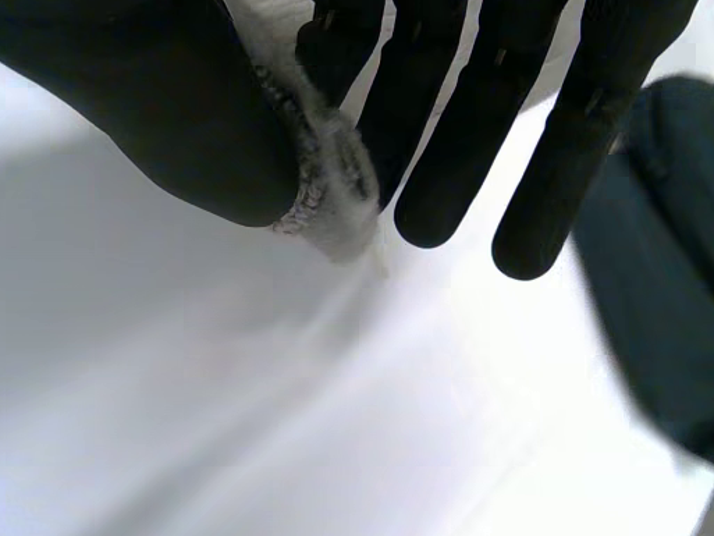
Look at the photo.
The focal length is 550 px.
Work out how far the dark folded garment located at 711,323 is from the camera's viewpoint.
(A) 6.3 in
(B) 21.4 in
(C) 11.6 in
(C) 11.6 in
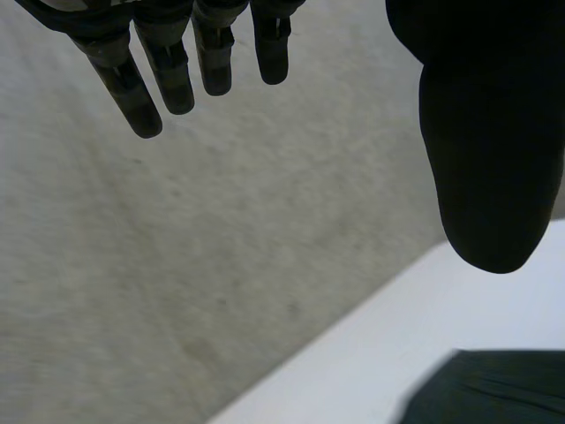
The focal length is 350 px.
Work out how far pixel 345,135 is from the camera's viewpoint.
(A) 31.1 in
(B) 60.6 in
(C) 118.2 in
(A) 31.1 in
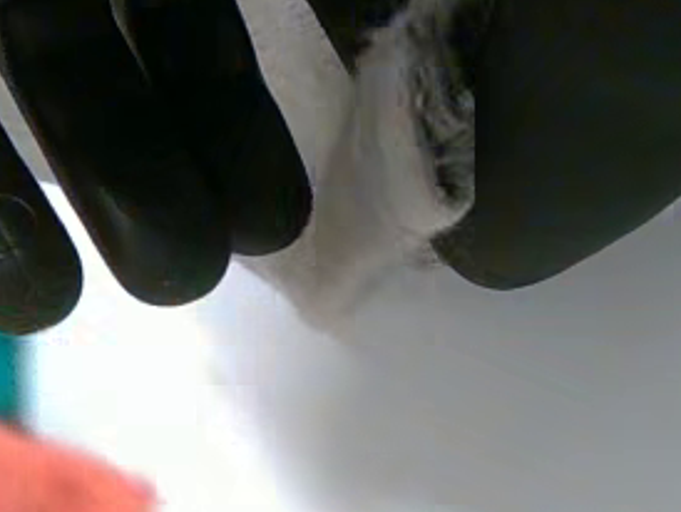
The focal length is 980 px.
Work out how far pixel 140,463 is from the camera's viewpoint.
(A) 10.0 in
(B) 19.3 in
(A) 10.0 in
